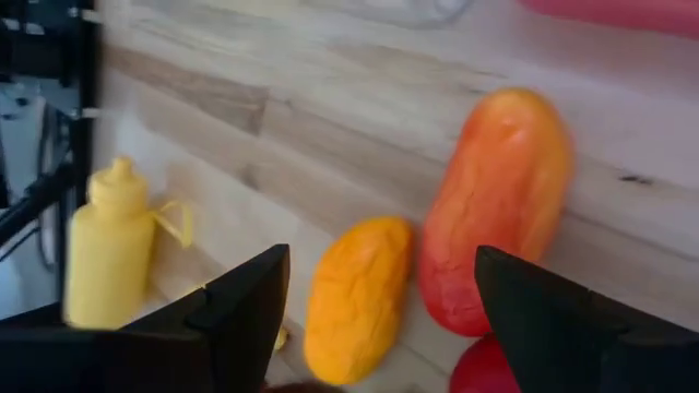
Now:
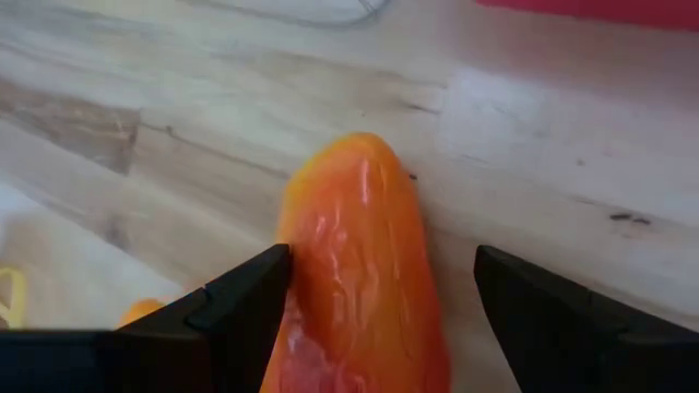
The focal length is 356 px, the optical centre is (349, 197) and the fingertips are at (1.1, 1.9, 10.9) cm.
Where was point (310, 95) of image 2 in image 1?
[397, 79]
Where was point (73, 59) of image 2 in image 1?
[216, 47]
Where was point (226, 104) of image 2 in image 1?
[334, 84]
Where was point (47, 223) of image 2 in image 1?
[198, 169]
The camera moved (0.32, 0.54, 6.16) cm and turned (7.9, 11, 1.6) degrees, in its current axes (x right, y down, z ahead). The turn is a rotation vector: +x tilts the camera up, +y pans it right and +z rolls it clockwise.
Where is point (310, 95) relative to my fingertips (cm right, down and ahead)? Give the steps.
In image 1: (397, 79)
Lens distortion: small
With the camera's turn undone = (397, 79) rotated by (-7.9, -11, -1.6) degrees = (325, 132)
Shift in y = 132 - 95 = 37 px
Pixels from centre = 132 - 197 = -65 px
Depth = (focal length · move down - pixels from centre · move ahead) / shift = (356 · 0.54 - (-65) · 6.16) / 37 = (192.24 - (-400.4)) / 37 = 592.64 / 37 = 16.0 cm
Right of the camera = (x - centre x) · depth / focal length = (310 - 349) · 16.0 / 356 = -1.8 cm
Down from the camera = (y - centre y) · depth / focal length = (95 - 197) · 16.0 / 356 = -4.6 cm
Offset = (right, down, depth) - fingertips = (-1.8, -4.6, 16.0) - (1.1, 1.9, 10.9) = (-2.9, -6.5, 5.1) cm
Between the fingers? no
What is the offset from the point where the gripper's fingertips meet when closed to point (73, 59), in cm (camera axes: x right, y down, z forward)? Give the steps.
In image 1: (216, 47)
Lens distortion: small
With the camera's turn undone = (216, 47) rotated by (-7.9, -11, -1.6) degrees = (136, 96)
Shift in x = 136 - 73 = 63 px
Pixels from centre = 136 - 349 = -213 px
Depth = (focal length · move right - pixels from centre · move ahead) / shift = (356 · 0.32 - (-213) · 6.16) / 63 = (113.92 - (-1312.08)) / 63 = 1426 / 63 = 22.6 cm
Right of the camera ≈ -17.7 cm
Down from the camera ≈ -8.8 cm
Offset = (right, down, depth) - fingertips = (-17.7, -8.8, 22.6) - (1.1, 1.9, 10.9) = (-18.8, -10.7, 11.7) cm
Between the fingers? no
